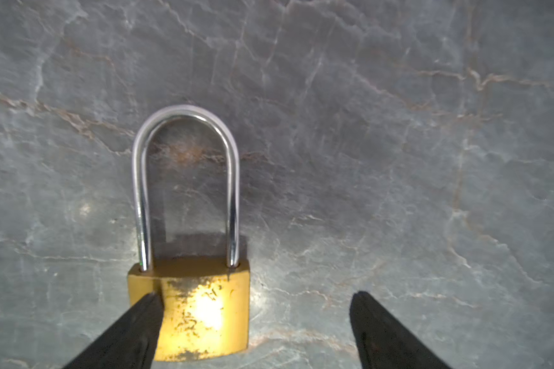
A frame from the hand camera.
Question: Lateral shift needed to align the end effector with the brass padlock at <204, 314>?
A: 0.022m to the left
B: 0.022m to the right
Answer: A

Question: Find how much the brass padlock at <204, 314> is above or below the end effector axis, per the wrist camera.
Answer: 0.009m down

